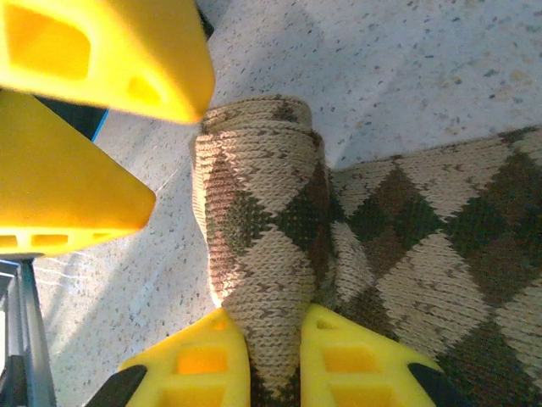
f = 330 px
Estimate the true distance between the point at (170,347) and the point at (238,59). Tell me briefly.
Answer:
173 mm
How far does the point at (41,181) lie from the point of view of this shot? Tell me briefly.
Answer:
That's 94 mm.
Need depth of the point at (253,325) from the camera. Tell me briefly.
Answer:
Roughly 76 mm from the viewpoint.
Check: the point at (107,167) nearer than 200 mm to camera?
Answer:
yes
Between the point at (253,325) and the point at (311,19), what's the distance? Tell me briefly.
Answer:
Estimated: 148 mm.
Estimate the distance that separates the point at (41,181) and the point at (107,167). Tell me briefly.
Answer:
~19 mm
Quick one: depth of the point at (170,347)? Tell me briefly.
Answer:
Its depth is about 71 mm.
